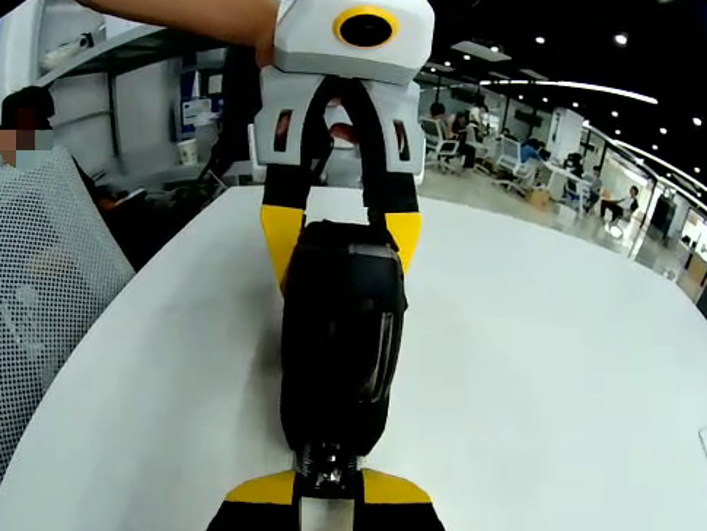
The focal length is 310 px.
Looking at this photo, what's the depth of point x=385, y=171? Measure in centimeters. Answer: Maybe 15.8cm.
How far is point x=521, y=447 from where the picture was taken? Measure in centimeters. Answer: I'd estimate 13.4cm.
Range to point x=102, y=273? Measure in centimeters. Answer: Depth: 21.6cm.
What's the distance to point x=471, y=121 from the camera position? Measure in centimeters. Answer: Roughly 463.0cm.
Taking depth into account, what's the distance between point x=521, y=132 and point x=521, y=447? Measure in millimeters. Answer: approx 5909mm
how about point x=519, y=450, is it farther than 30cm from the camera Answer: No.
